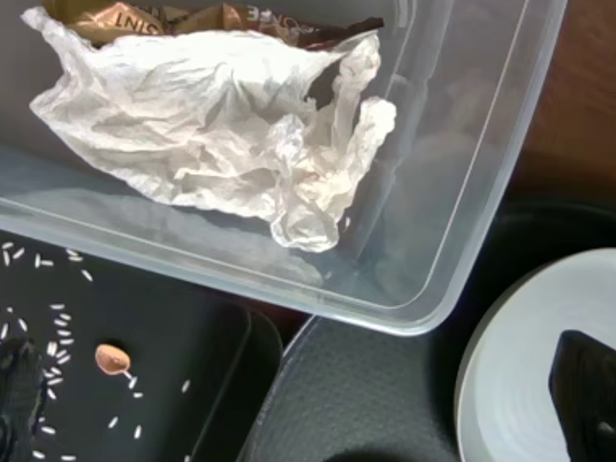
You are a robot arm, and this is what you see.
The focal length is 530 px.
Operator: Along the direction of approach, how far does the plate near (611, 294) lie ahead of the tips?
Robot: 198 millimeters or so.
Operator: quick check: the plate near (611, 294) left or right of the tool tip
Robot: Confirmed: right.
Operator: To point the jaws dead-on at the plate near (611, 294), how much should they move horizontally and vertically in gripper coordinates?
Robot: Go 200 millimeters to the right and 144 millimeters down.
